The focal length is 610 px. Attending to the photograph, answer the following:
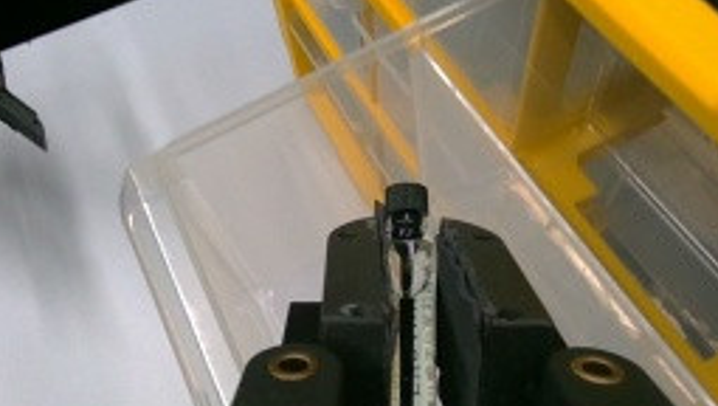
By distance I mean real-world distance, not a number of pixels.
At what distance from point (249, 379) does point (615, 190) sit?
17.3 cm

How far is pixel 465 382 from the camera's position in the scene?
0.260ft

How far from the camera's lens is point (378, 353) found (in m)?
0.075

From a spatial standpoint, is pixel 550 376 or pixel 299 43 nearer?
pixel 550 376

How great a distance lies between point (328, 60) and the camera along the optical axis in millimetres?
402

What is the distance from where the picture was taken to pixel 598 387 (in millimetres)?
65

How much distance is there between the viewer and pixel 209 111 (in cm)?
53.0

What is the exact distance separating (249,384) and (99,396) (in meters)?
0.395

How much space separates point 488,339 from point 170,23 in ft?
1.924

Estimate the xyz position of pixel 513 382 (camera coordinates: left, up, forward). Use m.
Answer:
(-0.019, -0.022, 0.074)

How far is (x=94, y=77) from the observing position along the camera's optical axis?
0.562m

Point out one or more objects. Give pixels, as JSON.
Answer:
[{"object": "black cap", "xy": [406, 210]}]

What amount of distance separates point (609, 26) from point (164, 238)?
0.343 feet

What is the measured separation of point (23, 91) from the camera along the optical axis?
56.0 centimetres

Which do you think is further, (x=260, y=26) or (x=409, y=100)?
(x=260, y=26)

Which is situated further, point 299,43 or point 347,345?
point 299,43

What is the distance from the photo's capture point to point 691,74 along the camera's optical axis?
119 millimetres

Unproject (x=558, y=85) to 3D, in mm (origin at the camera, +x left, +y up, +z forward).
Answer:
(-63, 37, 197)
